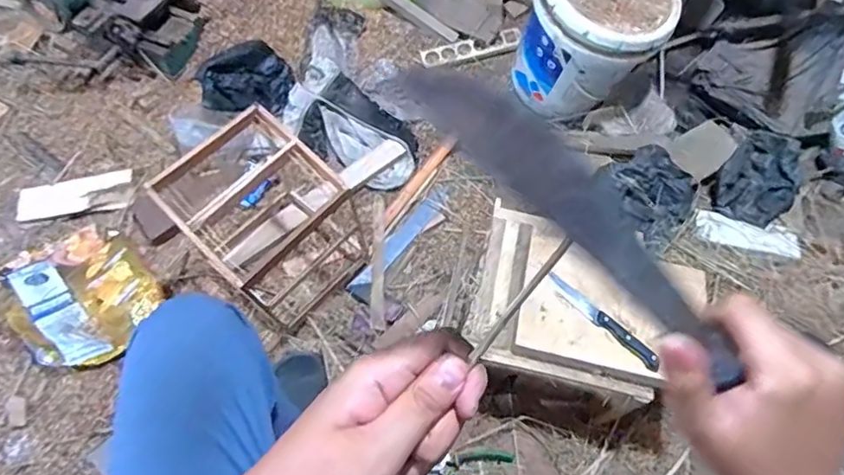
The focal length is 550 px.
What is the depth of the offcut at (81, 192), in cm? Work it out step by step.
Endpoints: (16, 208), (133, 188)
Physical size ≈ 24.6 cm
Apparent size = √((133 - 16)² + (208 - 188)²) = 119 px
Depth = focal length × physical size / apparent size = 550 × 24.6 / 119 = 113.7 cm
